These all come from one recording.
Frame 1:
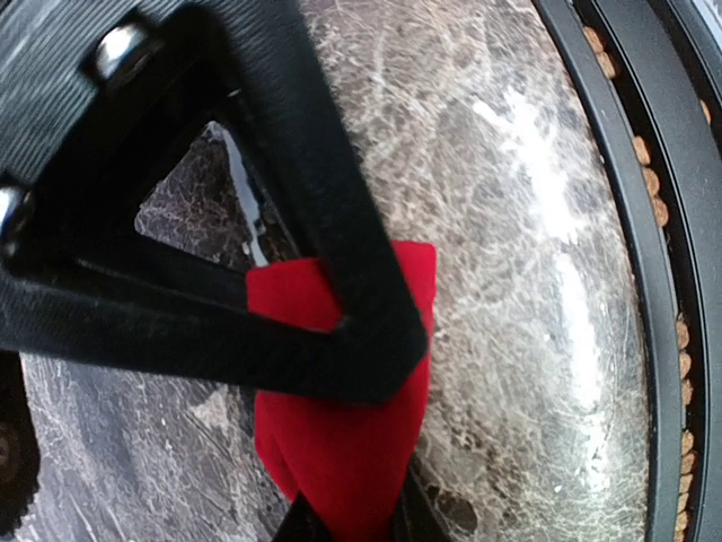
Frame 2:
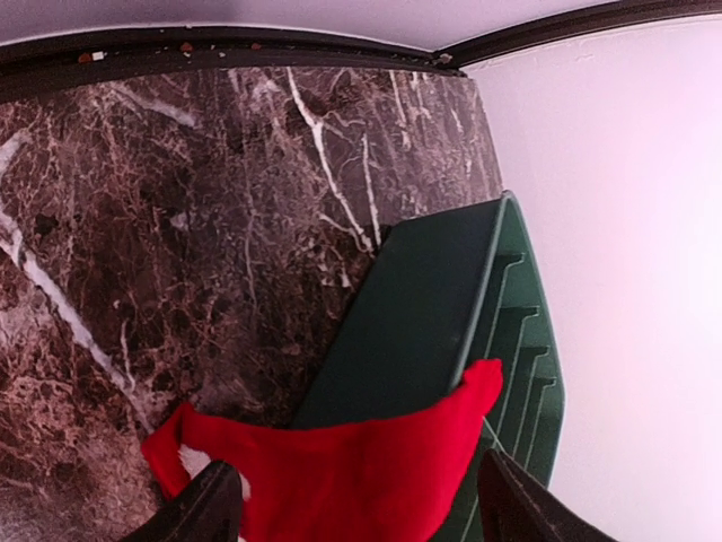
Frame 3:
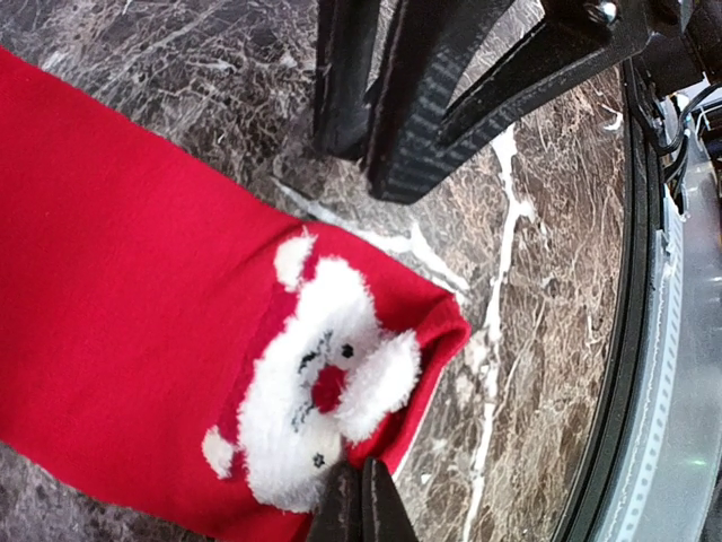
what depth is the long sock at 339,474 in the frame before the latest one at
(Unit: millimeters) approximately 115 millimeters
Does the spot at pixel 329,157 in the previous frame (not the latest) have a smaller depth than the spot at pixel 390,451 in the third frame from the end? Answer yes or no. no
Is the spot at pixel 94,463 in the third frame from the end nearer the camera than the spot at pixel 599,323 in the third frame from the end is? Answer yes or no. no
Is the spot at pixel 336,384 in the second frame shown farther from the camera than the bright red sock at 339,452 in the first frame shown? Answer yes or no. yes
